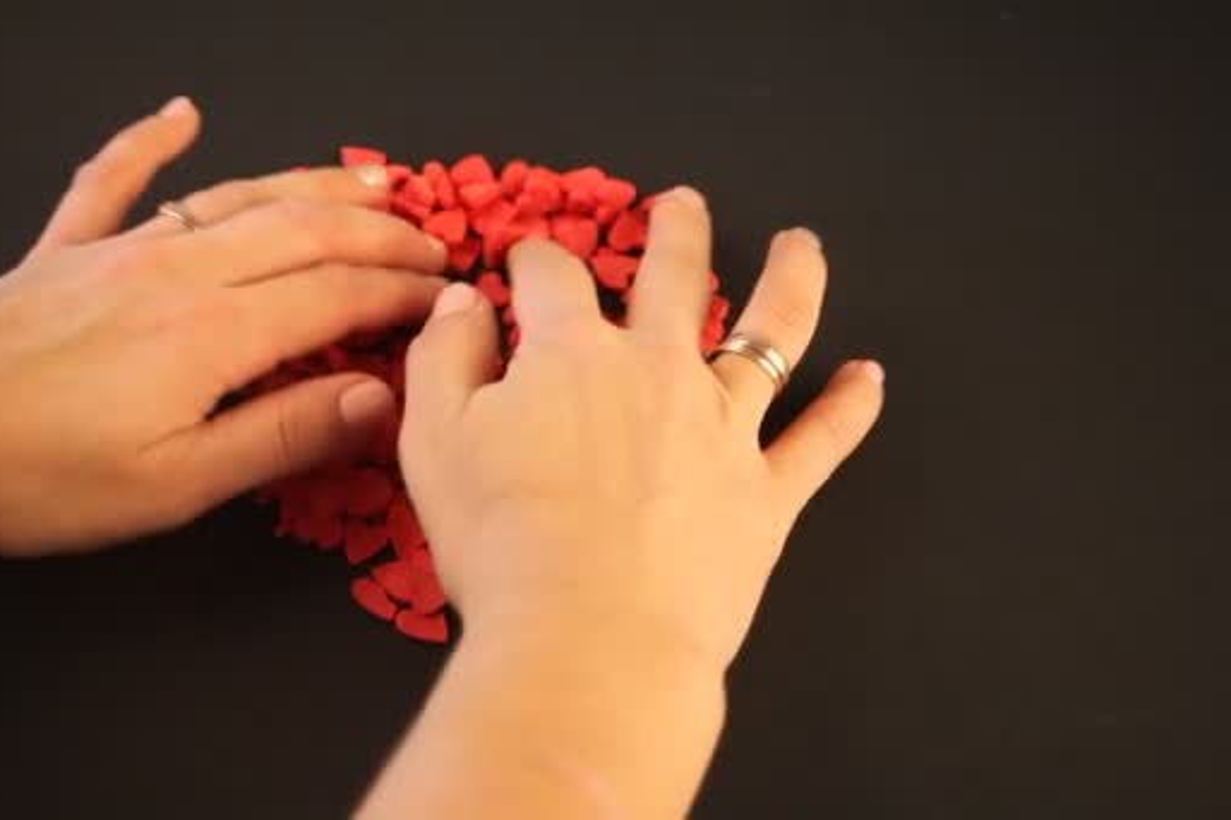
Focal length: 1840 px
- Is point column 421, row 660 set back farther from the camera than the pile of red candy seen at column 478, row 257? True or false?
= false
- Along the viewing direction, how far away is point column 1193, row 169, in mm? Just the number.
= 579
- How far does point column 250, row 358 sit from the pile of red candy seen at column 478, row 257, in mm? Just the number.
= 98
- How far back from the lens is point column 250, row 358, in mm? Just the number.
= 485
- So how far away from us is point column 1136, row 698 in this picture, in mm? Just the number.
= 484
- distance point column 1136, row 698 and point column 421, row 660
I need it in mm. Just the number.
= 189
